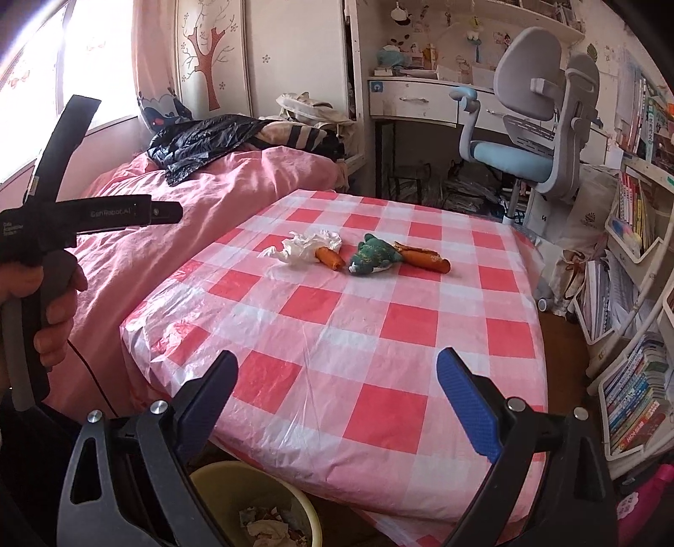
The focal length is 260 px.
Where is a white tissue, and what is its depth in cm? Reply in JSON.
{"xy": [298, 249], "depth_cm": 35.3}
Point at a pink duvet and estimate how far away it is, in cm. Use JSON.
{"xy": [125, 264], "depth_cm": 30.9}
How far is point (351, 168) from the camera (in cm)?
98.2
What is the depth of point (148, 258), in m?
0.34
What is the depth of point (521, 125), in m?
0.49
